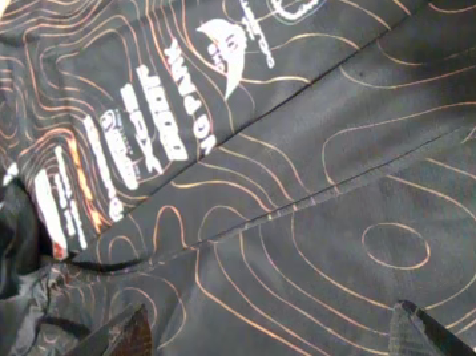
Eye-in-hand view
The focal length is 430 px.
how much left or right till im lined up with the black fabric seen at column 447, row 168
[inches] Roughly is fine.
right by 3in
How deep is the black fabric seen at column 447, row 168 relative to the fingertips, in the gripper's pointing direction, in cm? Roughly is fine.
8cm
